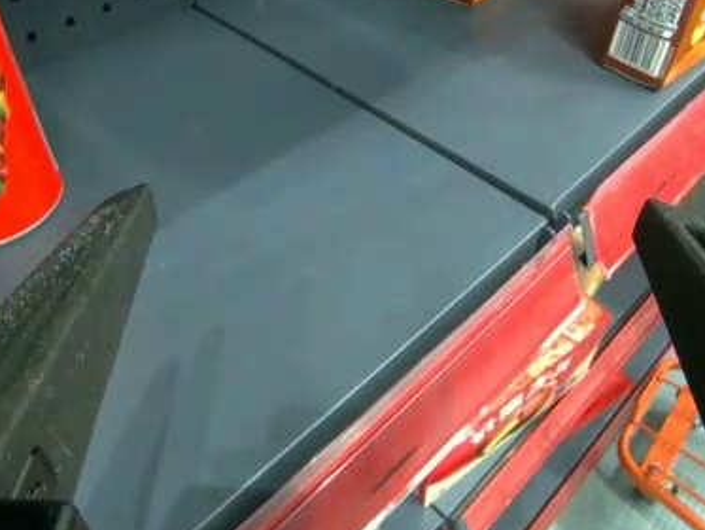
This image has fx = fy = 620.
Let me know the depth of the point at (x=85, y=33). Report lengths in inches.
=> 14.3
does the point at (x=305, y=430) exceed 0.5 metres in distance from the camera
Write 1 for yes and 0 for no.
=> 0
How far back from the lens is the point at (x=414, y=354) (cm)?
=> 22.6
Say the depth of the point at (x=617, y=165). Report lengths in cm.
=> 31.3
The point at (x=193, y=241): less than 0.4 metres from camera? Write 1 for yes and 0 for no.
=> 1
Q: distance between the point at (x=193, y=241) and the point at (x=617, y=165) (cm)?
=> 21.2
